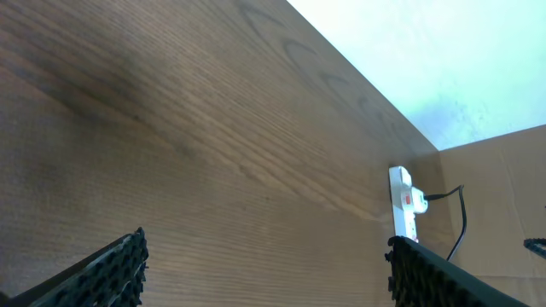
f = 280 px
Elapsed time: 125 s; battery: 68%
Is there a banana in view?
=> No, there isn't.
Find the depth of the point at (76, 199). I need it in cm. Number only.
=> 20.6
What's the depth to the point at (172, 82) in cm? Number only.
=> 28.9
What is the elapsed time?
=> The elapsed time is 125 seconds.
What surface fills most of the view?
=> A brown wood-grain surface
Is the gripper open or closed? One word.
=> Open
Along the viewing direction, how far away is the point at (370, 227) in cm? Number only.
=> 52.1
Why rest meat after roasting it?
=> Resting helps the meat keep its juices when it is cut.
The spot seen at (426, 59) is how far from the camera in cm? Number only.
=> 62.3
